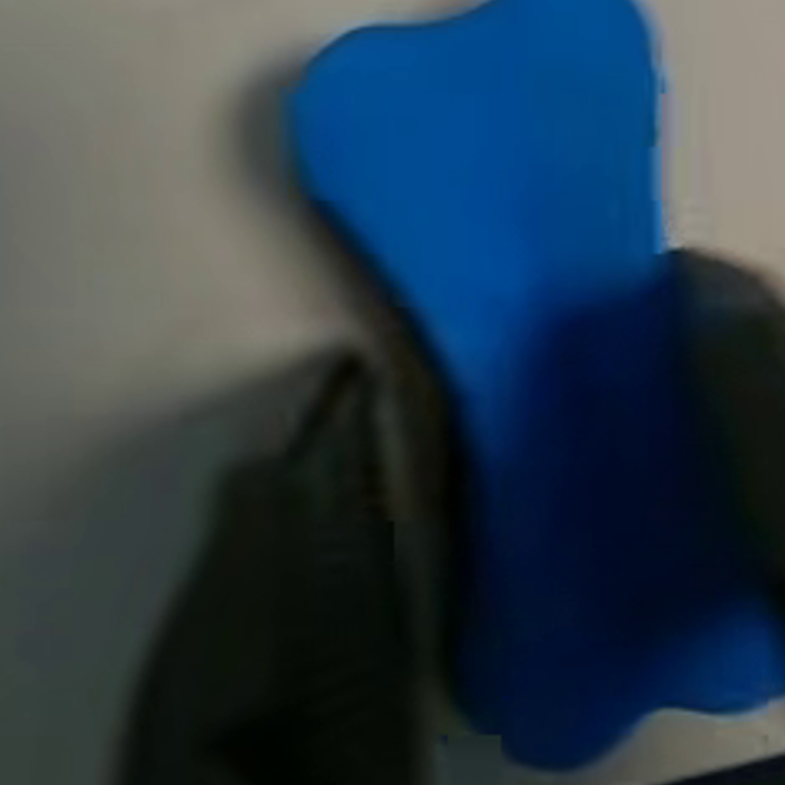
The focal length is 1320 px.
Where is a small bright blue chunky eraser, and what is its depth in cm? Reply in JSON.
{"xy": [556, 359], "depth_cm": 13.0}
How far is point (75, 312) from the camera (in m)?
0.153
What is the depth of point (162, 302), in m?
0.154
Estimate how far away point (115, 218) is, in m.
0.154
